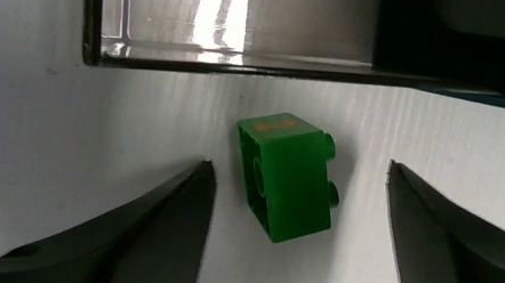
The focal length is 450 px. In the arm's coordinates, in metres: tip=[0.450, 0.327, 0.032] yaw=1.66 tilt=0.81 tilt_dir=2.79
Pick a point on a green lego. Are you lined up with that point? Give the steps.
Green lego: at (287, 151)
Spot straight below the gripper: (300, 172)
Error right in the picture ≈ -0.010 m
Error up in the picture ≈ 0.012 m
Picture right, in the arm's axes = (cos(yaw), sin(yaw)) = (cos(1.66), sin(1.66)) = (-0.089, 0.996)
Picture up, in the arm's axes = (-sin(yaw), cos(yaw)) = (-0.996, -0.089)
Move = error right * picture right + error up * picture up = -0.010 * (-0.089, 0.996) + 0.012 * (-0.996, -0.089) = (-0.011, -0.011) m
Goal = tip + move = (0.450, 0.327) + (-0.011, -0.011) = (0.439, 0.316) m
Length of the move = sqrt((-0.011)^2 + (-0.011)^2) = 0.016 m
Lined up (within 0.02 m)? 0.016 < 0.02, so yes
